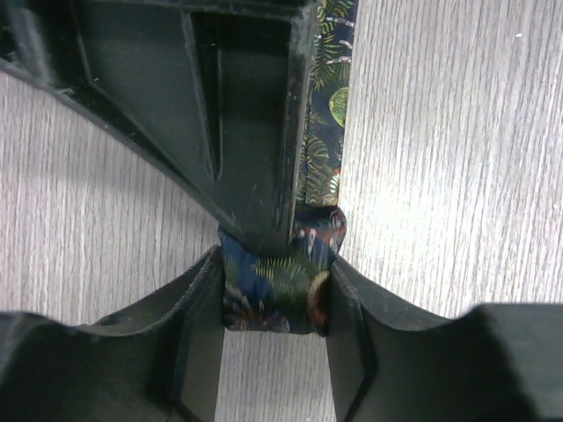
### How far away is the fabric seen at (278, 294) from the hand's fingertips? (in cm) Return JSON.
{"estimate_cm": 3.5}

